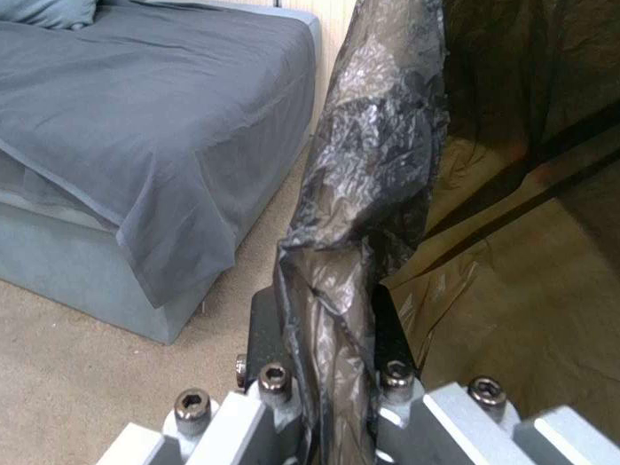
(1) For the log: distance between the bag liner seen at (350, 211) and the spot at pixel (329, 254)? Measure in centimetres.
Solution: 1.0 cm
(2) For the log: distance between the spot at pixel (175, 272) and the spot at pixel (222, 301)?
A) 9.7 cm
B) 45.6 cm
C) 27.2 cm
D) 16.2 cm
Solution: D
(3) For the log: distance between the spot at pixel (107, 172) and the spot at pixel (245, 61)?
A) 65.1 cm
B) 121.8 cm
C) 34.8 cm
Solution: C
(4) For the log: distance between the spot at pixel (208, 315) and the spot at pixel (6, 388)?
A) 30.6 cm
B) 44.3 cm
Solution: A
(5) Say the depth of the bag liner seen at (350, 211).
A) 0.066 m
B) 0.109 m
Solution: B
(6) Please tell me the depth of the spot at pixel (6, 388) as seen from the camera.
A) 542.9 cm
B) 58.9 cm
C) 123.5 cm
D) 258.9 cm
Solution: B
